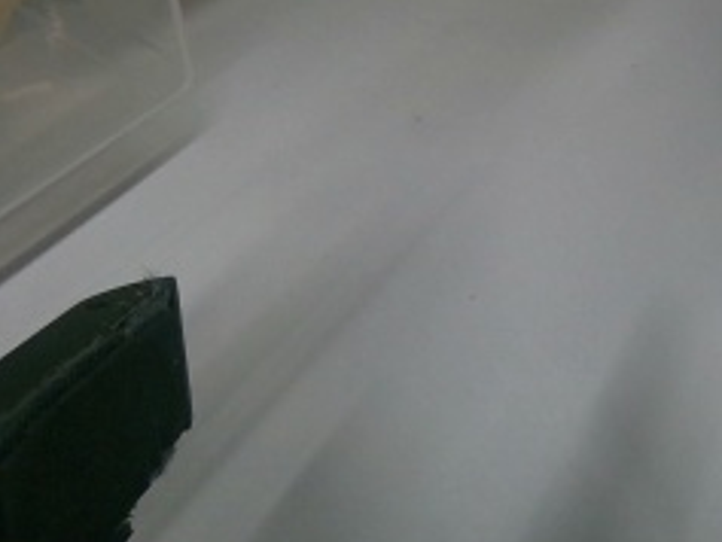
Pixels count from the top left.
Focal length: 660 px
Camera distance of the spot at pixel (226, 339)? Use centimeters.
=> Approximately 14.4 centimeters.
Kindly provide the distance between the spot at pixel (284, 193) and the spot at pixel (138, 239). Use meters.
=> 0.035 meters or so.
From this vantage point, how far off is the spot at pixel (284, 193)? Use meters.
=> It's 0.166 meters away.
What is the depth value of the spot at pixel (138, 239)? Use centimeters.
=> Around 15.9 centimeters.
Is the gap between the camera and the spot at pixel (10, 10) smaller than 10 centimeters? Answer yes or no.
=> no
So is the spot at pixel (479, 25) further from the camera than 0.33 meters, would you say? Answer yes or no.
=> no
